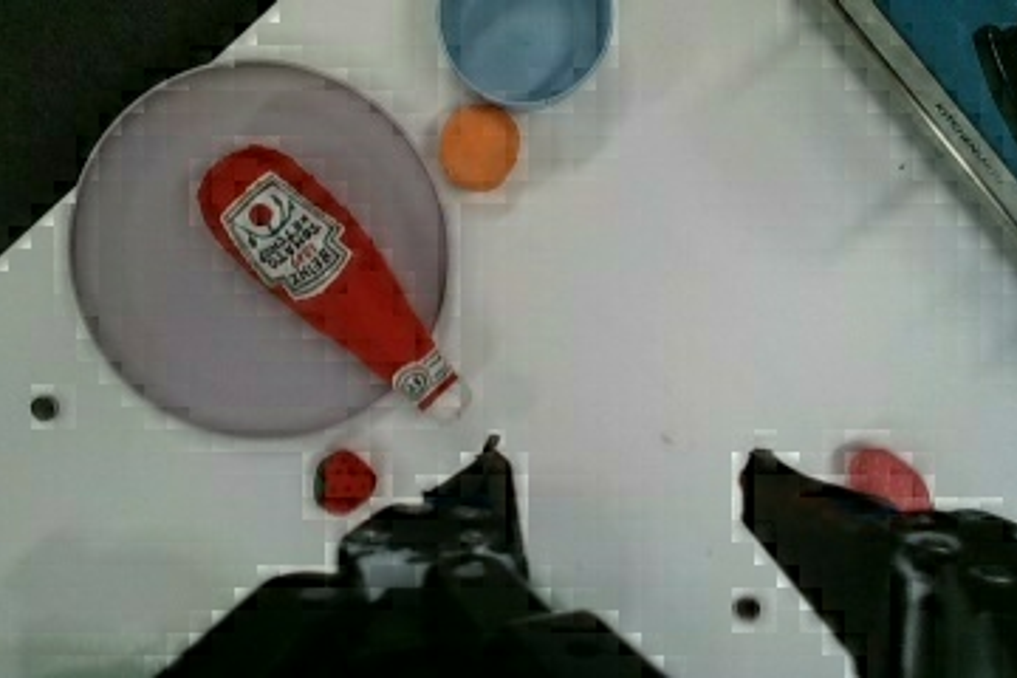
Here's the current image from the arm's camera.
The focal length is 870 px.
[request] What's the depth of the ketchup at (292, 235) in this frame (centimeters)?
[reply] I'd say 54.3 cm.
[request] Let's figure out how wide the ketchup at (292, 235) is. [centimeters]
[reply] It's about 6.5 cm across.
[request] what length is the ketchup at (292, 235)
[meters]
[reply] Best guess, 0.222 m.
